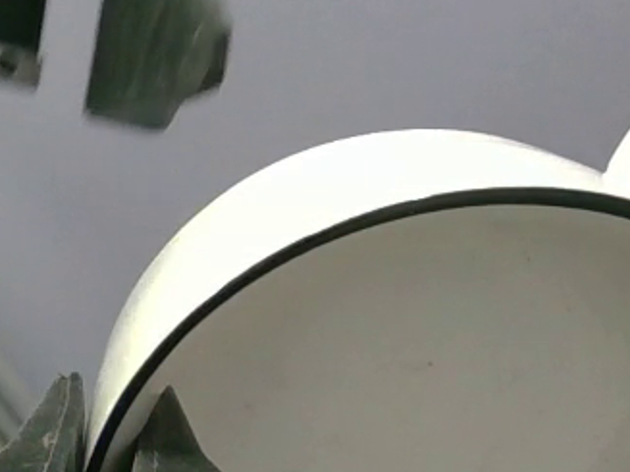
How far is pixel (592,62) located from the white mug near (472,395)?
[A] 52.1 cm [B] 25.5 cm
A
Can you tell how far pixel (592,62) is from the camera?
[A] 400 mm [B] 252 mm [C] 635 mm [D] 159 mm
C
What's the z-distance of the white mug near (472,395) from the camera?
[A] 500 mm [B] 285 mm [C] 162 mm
C
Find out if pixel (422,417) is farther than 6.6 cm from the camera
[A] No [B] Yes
B
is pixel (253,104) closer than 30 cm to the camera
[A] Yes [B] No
B
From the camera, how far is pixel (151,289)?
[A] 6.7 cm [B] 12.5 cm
B
